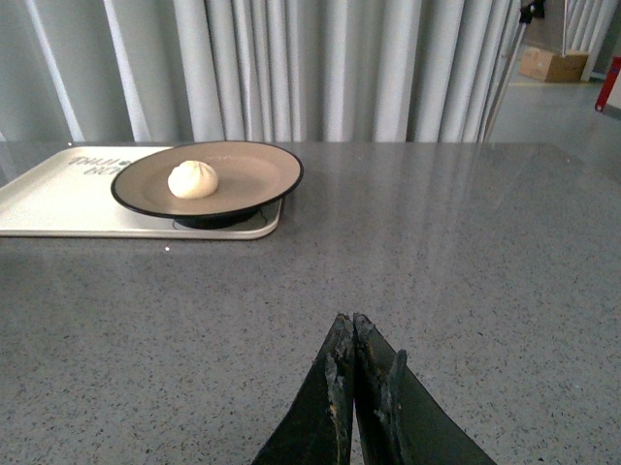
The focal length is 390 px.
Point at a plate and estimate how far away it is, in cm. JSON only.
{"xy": [254, 174], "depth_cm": 51.9}
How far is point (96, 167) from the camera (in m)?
0.612
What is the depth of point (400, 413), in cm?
6.5
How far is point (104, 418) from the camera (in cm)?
24.8
